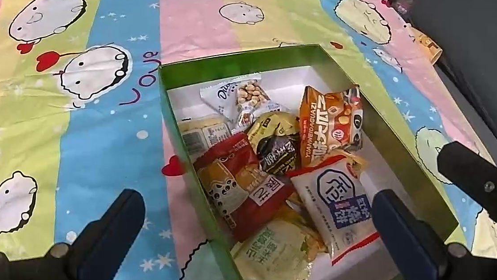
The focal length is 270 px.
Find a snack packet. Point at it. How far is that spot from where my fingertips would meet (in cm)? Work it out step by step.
Where the fingertips would meet: pixel (260, 186), depth ≈ 13.1 cm
Snack packet: pixel (247, 196), depth ≈ 22.0 cm
Forward = object depth - fingertip depth = 22.0 - 13.1 = 8.9 cm
Right of the fingertips ≈ -1.2 cm
Down from the fingertips ≈ 3.2 cm
Straight-line distance = √(forward² + right² + down²) = √(8.9² + (-1.2)² + 3.2²) = 9.5 cm
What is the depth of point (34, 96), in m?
0.258
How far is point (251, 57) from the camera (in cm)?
29.7
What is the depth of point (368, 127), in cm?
28.5
